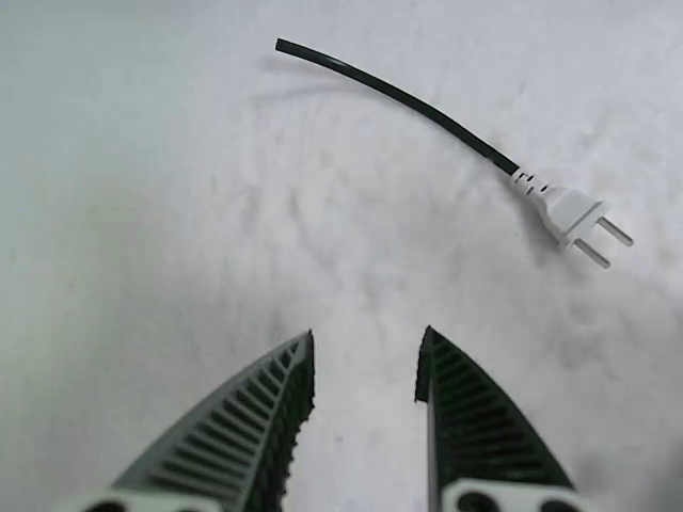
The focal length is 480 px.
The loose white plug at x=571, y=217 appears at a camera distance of 19.1 centimeters.
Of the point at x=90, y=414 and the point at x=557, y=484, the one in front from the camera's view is the point at x=557, y=484.
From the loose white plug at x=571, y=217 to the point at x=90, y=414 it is 21.5 centimeters.
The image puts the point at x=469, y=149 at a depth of 21.7 centimeters.
